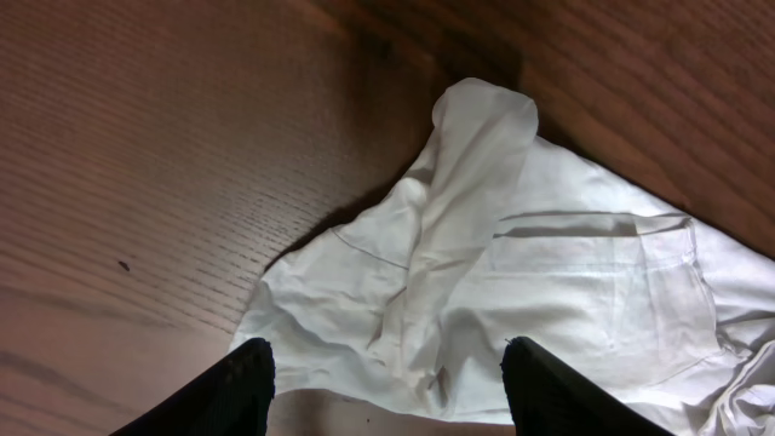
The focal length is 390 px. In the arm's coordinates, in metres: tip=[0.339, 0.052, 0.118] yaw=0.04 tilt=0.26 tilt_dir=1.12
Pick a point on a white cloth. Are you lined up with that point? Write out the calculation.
White cloth: pixel (512, 246)
Spot straight below the gripper: (363, 235)
Error right in the image ≈ 0.080 m
Error up in the image ≈ -0.008 m
Image right, in the arm's axes = (cos(yaw), sin(yaw)) = (cos(0.04), sin(0.04)) = (0.999, 0.040)
Image up, in the arm's axes = (-sin(yaw), cos(yaw)) = (-0.040, 0.999)
Move = error right × image right + error up × image up = 0.080 × (0.999, 0.040) + (-0.008) × (-0.040, 0.999) = (0.080, -0.005) m
Target = tip + move = (0.339, 0.052) + (0.080, -0.005) = (0.419, 0.047) m
Distance to move = √(0.080² + (-0.005)²) = 0.080 m
Lined up (within 0.02 m)? 0.080 ≥ 0.02, so no
